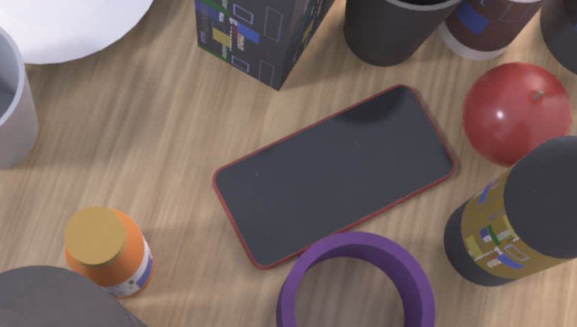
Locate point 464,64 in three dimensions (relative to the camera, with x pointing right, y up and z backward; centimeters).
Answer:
(12.6, 7.1, -55.4)

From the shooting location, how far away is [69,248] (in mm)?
388

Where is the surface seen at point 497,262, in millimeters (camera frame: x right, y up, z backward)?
(121, -58, -448)

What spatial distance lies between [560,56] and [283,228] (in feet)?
0.78

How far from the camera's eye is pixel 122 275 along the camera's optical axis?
41.6 centimetres

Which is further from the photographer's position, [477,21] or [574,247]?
[477,21]

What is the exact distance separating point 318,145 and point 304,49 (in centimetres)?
7.2

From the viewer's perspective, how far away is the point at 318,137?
52.1cm

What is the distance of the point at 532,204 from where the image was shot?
377 mm

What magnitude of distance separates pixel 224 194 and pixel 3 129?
14.4 centimetres

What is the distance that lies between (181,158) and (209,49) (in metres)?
0.08

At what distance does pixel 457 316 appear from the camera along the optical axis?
503 millimetres

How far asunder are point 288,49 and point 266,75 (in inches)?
1.92

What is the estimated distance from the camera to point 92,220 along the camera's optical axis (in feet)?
1.29

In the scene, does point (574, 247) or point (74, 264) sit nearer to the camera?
point (574, 247)

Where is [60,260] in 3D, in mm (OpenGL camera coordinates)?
(-146, -62, -492)

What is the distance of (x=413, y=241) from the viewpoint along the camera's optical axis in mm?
514

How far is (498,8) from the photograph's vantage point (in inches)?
19.09

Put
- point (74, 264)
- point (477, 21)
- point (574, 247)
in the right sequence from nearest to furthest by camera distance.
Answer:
point (574, 247) → point (74, 264) → point (477, 21)

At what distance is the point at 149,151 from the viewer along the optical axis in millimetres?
517

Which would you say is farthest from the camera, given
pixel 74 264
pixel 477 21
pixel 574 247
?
pixel 477 21

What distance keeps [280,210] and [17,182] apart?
0.566 feet
